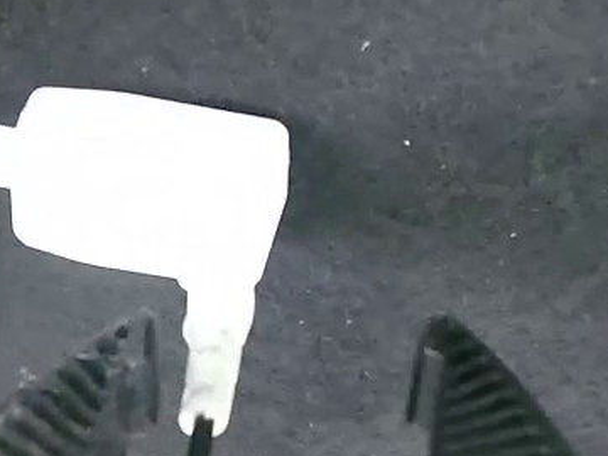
<question>From the camera, how far is pixel [63, 186]? Tell me briefly.</question>
<answer>13.1 cm from the camera.</answer>
<question>Based on this photo, what's the distance between pixel [198, 34] and pixel [487, 147]? Tell me briefly.</question>
<answer>About 5.8 cm.</answer>
<question>Distance from camera: which is greater, pixel [284, 335] or pixel [198, 34]? Tell me briefly.</question>
<answer>That's pixel [284, 335].</answer>
<question>Pixel [58, 225] and pixel [284, 335]: distance? Tell me briefly.</question>
<answer>My estimate is 6.5 cm.</answer>
<question>From pixel [313, 171], how far is pixel [63, 186]? Tell me briefly.</question>
<answer>Best guess: 4.8 cm.</answer>
